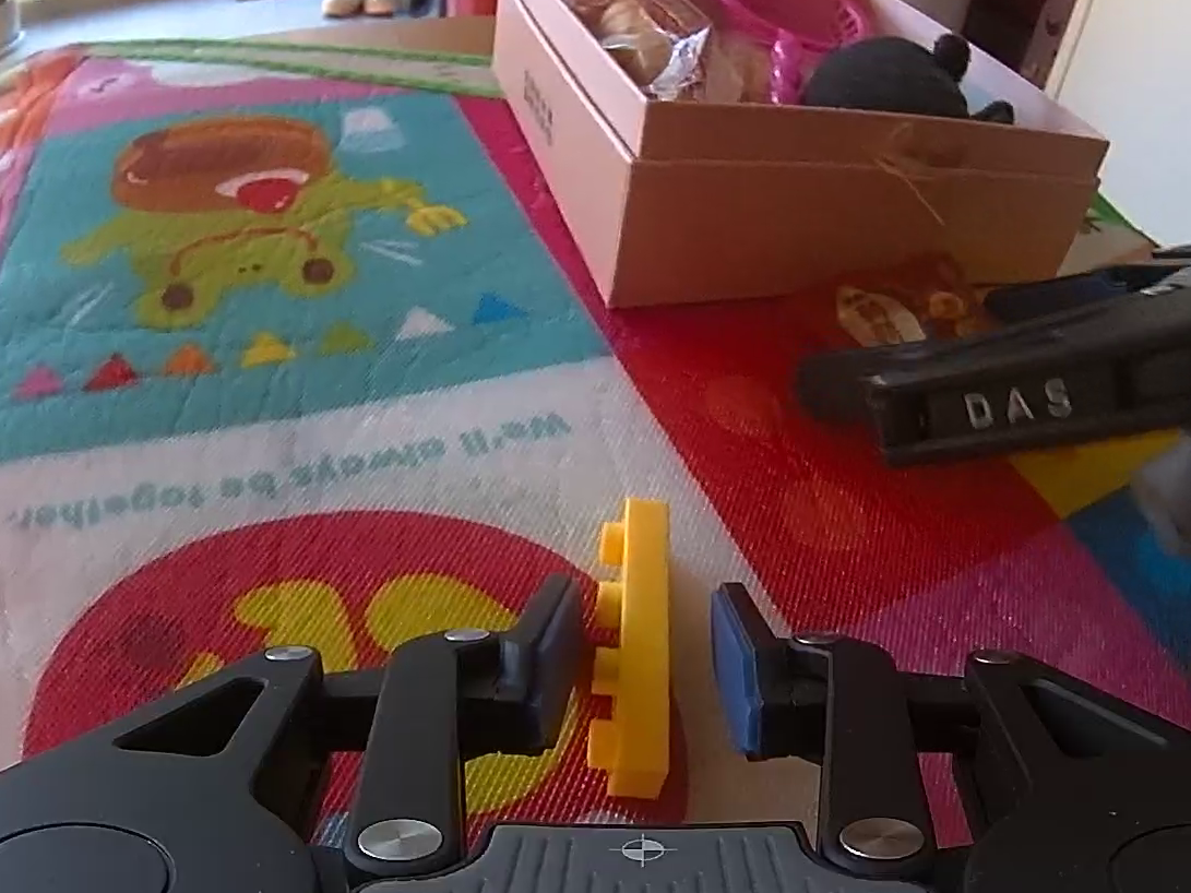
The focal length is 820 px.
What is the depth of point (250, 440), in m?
0.184
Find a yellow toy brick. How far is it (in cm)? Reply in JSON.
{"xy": [635, 646], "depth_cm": 12.8}
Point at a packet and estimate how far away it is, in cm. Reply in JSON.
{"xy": [901, 308], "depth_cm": 25.0}
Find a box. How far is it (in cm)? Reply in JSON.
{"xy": [857, 210], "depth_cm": 24.5}
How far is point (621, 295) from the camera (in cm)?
24.1
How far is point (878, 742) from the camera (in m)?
0.075
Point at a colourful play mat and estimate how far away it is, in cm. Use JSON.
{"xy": [257, 297], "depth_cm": 22.4}
